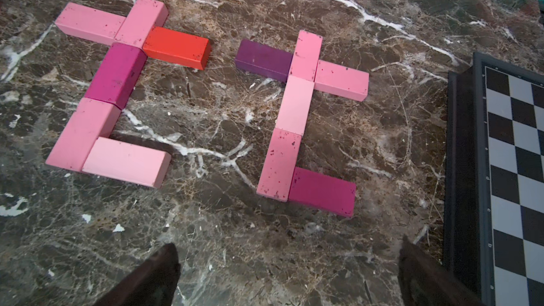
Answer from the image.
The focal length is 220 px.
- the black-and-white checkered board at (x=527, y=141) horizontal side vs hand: right
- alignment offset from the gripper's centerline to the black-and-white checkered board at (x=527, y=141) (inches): right by 9.5, down by 0.9
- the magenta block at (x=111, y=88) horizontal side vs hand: left
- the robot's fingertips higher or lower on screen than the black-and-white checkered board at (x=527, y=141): lower
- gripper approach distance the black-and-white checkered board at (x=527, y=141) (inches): 5.2
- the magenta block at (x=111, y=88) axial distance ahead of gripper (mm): 136
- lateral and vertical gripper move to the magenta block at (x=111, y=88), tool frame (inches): left by 6.6, up by 1.1
